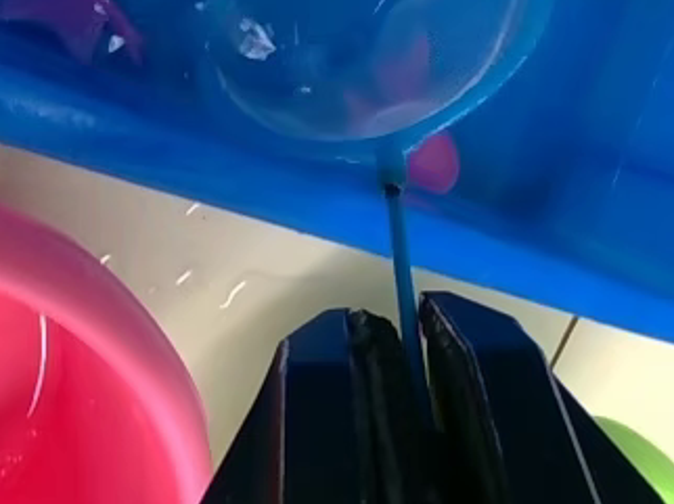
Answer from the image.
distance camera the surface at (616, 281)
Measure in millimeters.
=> 197 millimetres
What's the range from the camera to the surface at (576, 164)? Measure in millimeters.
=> 243 millimetres
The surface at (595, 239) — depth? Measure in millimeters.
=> 233 millimetres
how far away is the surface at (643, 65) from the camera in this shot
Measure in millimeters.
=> 234 millimetres
